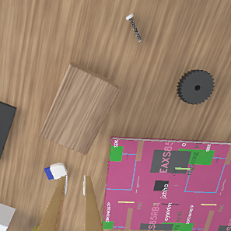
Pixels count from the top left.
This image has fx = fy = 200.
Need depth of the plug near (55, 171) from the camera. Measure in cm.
Approximately 29.2 cm.
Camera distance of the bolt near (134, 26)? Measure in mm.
The bolt near (134, 26) sits about 257 mm away.
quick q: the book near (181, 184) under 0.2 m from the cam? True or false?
false
